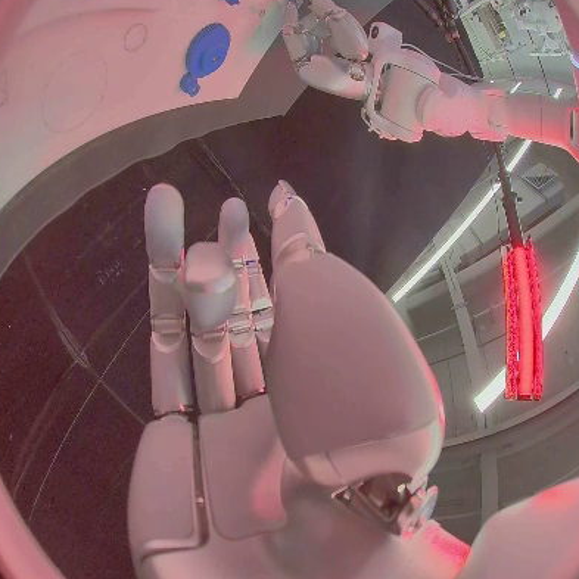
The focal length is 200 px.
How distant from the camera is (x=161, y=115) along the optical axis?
19.6 centimetres

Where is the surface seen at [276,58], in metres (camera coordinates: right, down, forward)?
(-0.033, -0.371, 0.292)

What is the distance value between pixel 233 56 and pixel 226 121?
16.6cm

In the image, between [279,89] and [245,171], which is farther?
[245,171]

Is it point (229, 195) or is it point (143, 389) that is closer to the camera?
point (143, 389)

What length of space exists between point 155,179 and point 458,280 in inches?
132.23

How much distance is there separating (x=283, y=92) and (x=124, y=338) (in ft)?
2.670

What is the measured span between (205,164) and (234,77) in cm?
60.2

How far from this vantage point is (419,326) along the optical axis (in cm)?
261.2

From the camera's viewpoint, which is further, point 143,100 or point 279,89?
point 279,89

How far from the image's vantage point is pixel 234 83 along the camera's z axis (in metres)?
0.272

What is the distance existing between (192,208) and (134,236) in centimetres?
25.0

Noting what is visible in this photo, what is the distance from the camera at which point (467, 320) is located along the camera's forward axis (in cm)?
175.6

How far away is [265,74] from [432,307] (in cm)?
312.8

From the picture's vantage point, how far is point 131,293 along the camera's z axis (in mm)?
568

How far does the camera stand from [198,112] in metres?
0.262

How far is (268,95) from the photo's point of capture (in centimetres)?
41.9

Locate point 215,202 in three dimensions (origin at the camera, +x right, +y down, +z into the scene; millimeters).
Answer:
(-329, -303, 814)

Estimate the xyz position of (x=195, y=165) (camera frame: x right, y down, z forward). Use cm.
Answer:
(-41.3, -41.9, 73.8)

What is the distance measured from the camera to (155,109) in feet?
0.588

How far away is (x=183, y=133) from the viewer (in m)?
0.271

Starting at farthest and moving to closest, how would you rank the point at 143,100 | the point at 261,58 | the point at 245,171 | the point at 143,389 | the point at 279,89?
the point at 245,171 → the point at 143,389 → the point at 279,89 → the point at 261,58 → the point at 143,100

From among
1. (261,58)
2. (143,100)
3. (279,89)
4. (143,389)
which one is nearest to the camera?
(143,100)
